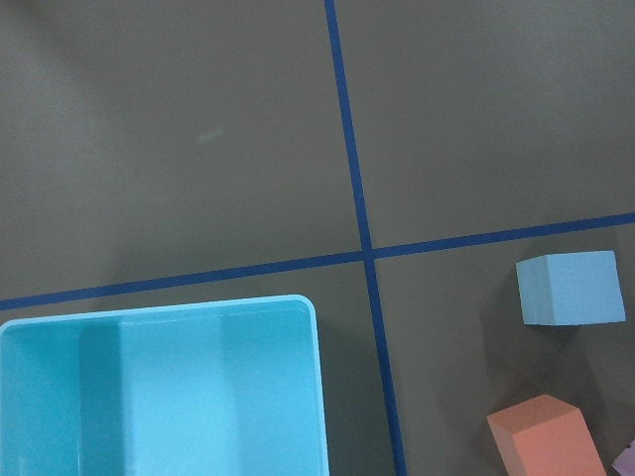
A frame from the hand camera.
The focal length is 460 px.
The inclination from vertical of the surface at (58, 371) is 1°.
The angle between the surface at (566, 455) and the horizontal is 6°.
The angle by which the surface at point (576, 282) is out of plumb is 89°.
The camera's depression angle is 83°.
